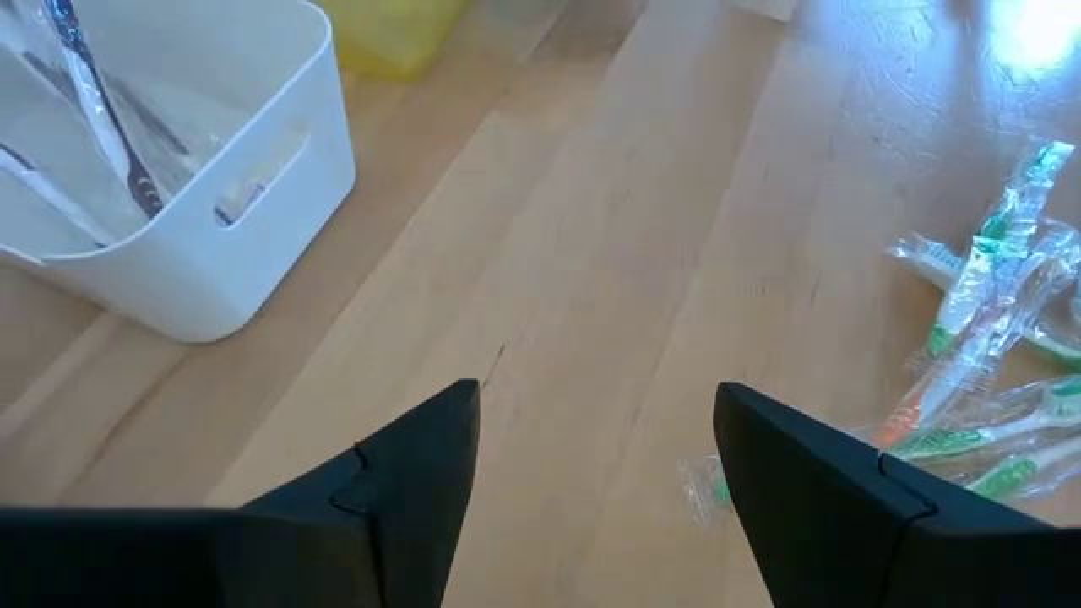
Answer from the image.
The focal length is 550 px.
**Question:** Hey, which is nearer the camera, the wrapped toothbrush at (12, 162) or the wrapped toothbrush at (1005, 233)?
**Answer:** the wrapped toothbrush at (12, 162)

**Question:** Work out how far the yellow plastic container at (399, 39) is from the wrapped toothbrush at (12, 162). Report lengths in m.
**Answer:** roughly 0.185 meters

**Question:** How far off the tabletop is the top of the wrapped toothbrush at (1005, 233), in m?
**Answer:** roughly 0.015 meters

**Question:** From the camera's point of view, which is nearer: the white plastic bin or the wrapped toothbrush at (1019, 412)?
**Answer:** the white plastic bin

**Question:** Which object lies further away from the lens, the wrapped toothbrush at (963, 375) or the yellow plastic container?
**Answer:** the yellow plastic container

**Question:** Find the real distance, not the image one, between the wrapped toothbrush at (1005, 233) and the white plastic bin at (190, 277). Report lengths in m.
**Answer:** roughly 0.378 meters

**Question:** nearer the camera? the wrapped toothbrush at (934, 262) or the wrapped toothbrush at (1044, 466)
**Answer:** the wrapped toothbrush at (1044, 466)

